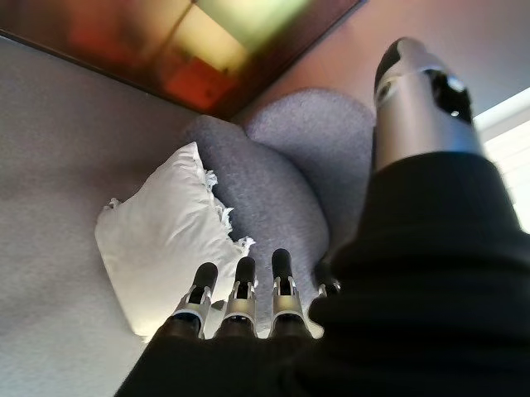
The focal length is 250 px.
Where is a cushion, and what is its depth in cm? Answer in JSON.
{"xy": [155, 237], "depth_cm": 57.5}
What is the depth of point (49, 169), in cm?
70.7
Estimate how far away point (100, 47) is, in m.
0.95
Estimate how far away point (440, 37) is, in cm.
103.0
